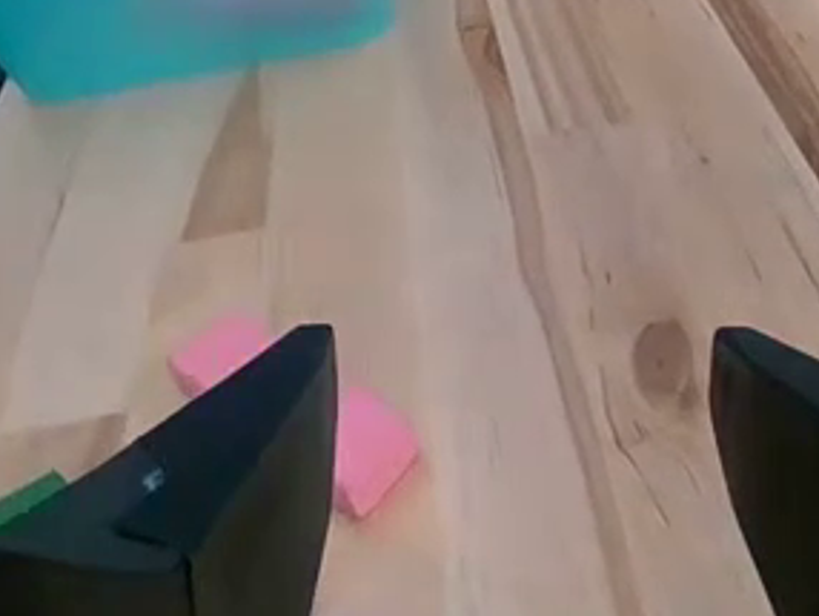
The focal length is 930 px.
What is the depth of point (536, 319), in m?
0.273
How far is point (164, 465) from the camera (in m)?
0.070
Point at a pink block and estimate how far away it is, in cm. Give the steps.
Pixel: (373, 456)
Edges: (376, 396), (376, 505)
Apparent size = 505 - 396 = 109 px
True size ~ 2.8 cm
Depth = focal length * true size / apparent size = 930 * 2.8 / 109 = 23.9 cm
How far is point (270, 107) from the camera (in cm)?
37.9
